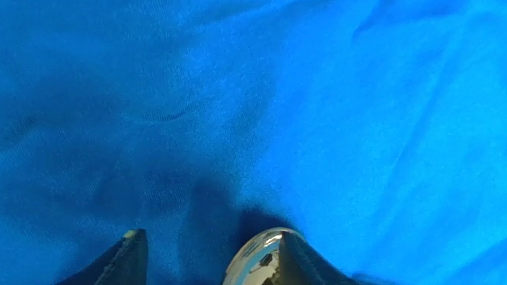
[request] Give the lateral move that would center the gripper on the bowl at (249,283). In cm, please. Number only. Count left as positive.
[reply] -1.3
